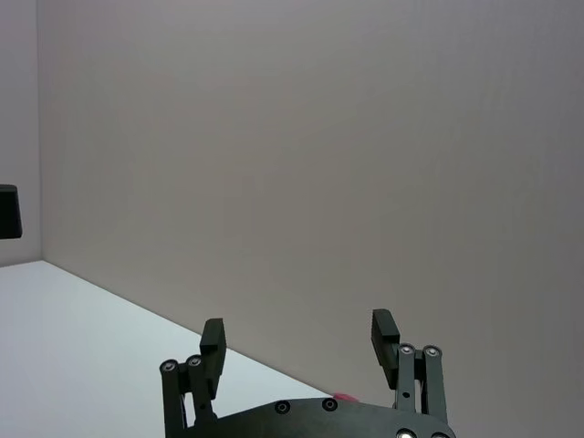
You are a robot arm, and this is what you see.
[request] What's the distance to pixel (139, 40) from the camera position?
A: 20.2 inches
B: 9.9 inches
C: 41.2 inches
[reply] A: 20.2 inches
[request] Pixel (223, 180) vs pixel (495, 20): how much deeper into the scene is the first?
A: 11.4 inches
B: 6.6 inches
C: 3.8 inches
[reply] B: 6.6 inches
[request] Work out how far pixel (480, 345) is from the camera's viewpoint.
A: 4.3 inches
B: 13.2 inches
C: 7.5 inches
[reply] B: 13.2 inches
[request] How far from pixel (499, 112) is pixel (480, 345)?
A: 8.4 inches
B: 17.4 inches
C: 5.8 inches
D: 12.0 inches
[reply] A: 8.4 inches
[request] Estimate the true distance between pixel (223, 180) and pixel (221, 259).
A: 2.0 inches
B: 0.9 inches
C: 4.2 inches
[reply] C: 4.2 inches
